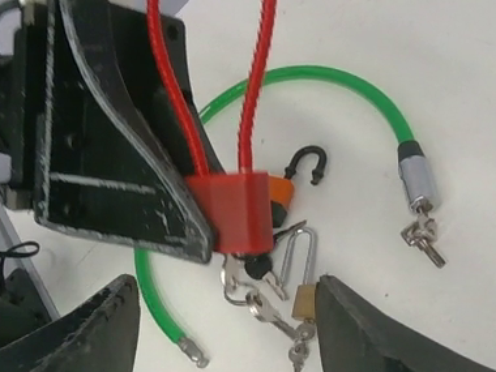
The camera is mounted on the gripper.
Camera-to-thin silver key at pixel (261, 307) range? Measure in centimeters.

39.7cm

Work out how far the gripper fingertips are from the rigid red lock at pixel (235, 202). Measure in centimeters.

4.6cm

Find the left/right offset of the thin silver key at pixel (261, 307) relative to the tips of the gripper. Measure in centimeters.

2.4cm to the right

